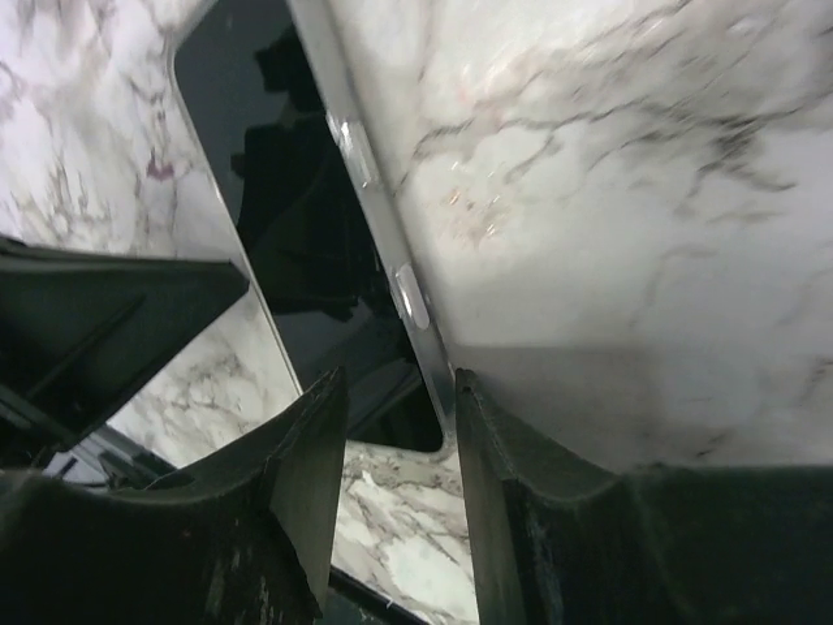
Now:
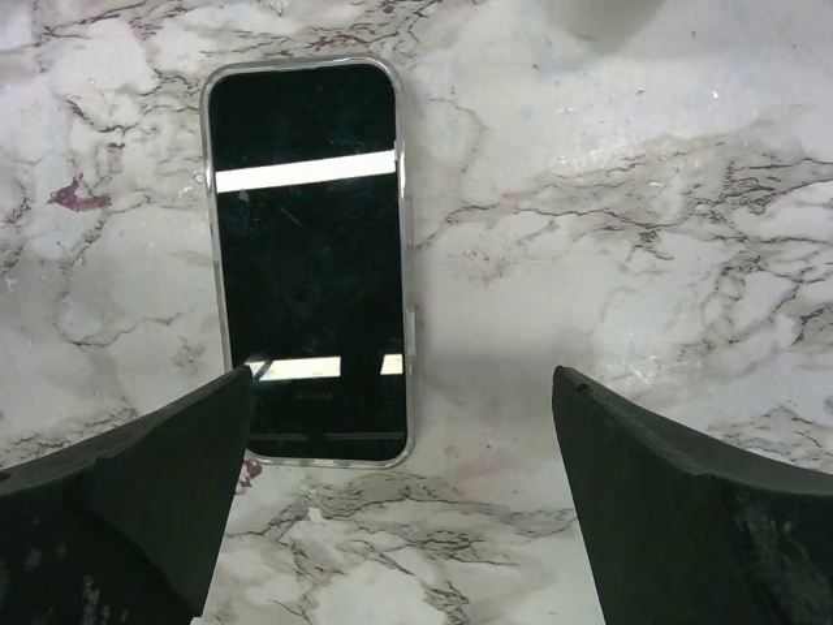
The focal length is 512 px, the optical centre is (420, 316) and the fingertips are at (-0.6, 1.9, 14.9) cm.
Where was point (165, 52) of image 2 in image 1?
[158, 6]
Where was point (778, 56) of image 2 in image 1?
out of view
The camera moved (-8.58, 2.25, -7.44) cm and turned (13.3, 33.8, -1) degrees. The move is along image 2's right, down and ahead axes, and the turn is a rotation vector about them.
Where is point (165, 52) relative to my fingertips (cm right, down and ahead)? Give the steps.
Match in image 1: (158, 6)
Lens distortion: small
Corrected for the turn = (158, 6) rotated by (-13.3, -33.8, 1) degrees = (-364, -10)
Disparity in x = -364 - 165 = -529 px
Pixels from centre = -364 - 420 = -784 px
Depth = (focal length * move right - pixels from centre * move ahead) / disparity = (512 * (-8.58) - (-784) * (-7.44)) / (-529) = (-4392.96 - 5832.96) / (-529) = -10225.92 / (-529) = 19.3 cm
Right of the camera ~ -9.8 cm
Down from the camera ~ -10.1 cm
Offset = (right, down, depth) - fingertips = (-9.8, -10.1, 19.3) - (-0.6, 1.9, 14.9) = (-9.2, -12.0, 4.4) cm
Between the fingers? no
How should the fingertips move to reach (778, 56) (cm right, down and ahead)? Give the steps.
Match in image 1: out of view, so can't triangulate
Depth ~ 16.7 cm
Right of the camera ~ 11.9 cm
Down from the camera ~ -8.6 cm
Offset = (right, down, depth) - fingertips = (11.9, -8.6, 16.7) - (-0.6, 1.9, 14.9) = (12.5, -10.5, 1.8) cm
Between the fingers? no
